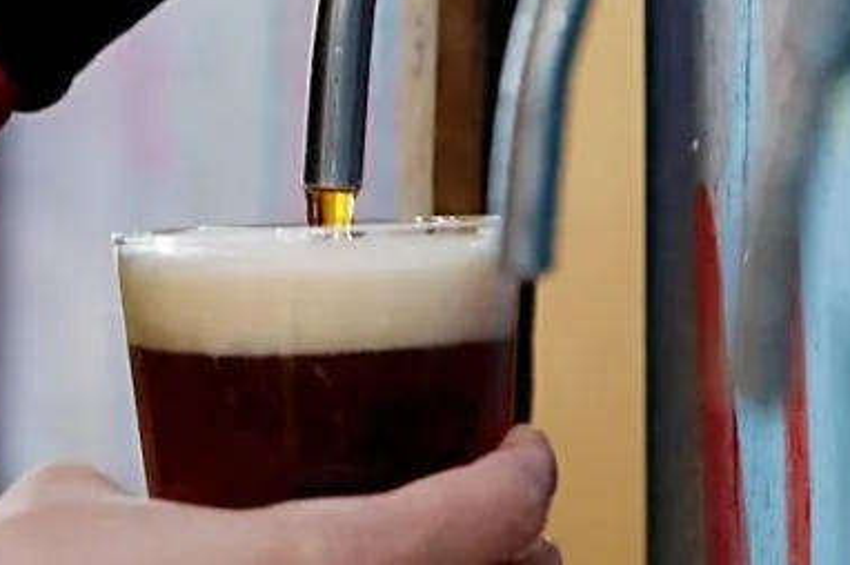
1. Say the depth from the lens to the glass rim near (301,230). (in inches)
It's about 29.8 inches away.
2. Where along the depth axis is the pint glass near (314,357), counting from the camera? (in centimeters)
Its depth is about 74.1 centimeters.
